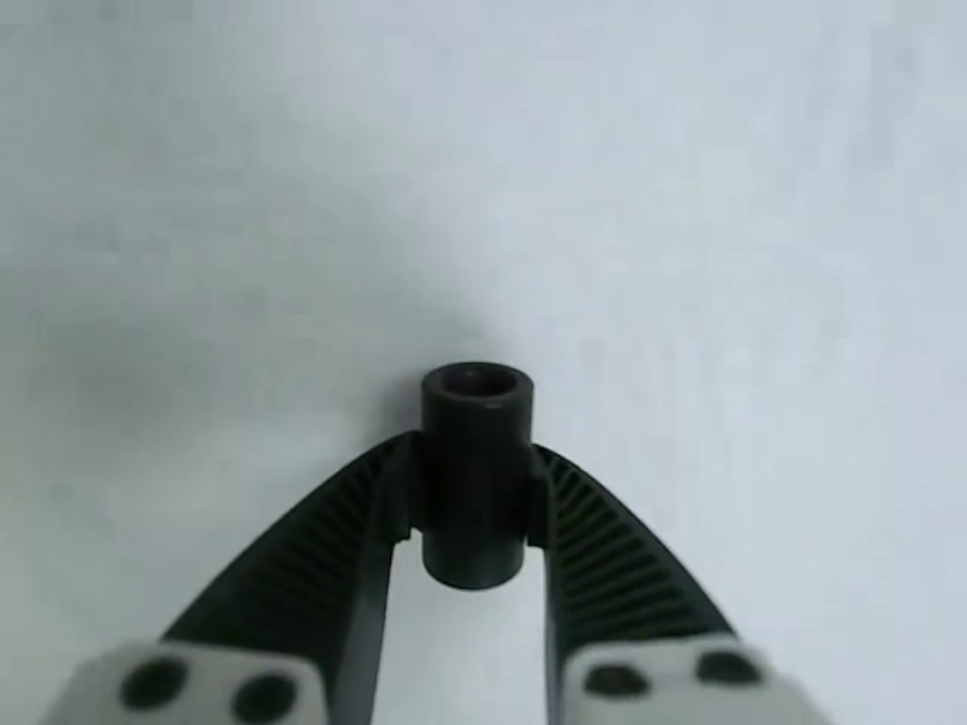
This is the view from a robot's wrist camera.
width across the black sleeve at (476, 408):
2.0 cm
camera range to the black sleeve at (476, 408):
11.0 cm
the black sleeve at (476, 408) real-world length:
4.1 cm
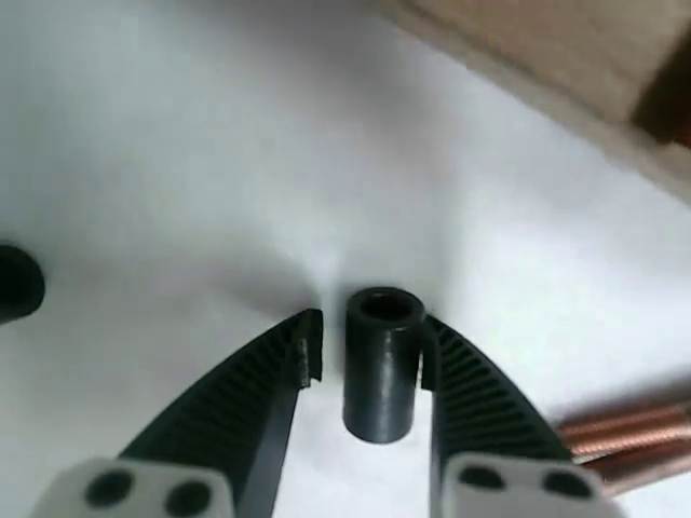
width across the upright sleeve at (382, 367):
2.1 cm
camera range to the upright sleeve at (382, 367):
10.7 cm
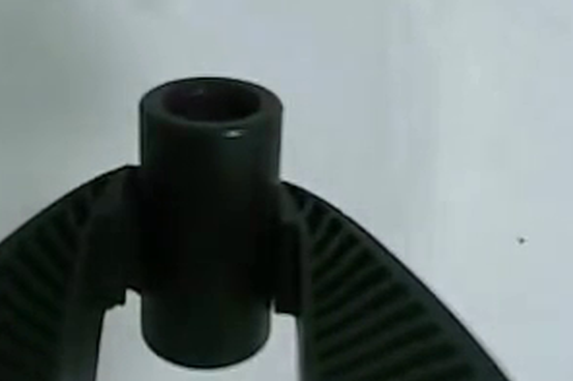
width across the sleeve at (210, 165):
2.0 cm
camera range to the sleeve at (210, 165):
11.4 cm
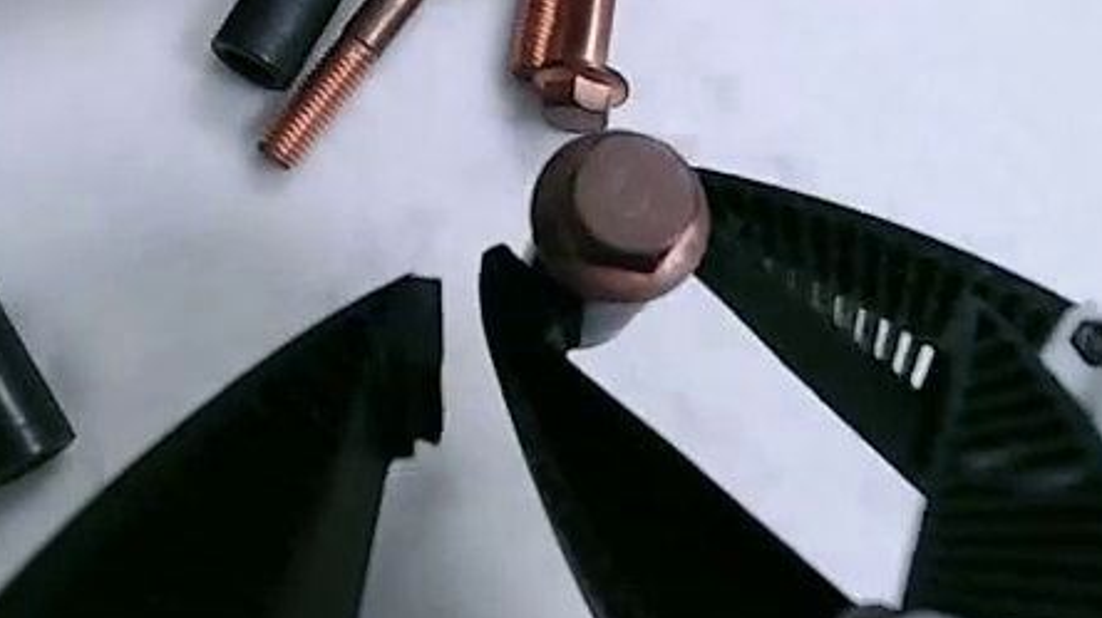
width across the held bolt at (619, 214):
2.0 cm
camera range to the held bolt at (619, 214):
12.2 cm
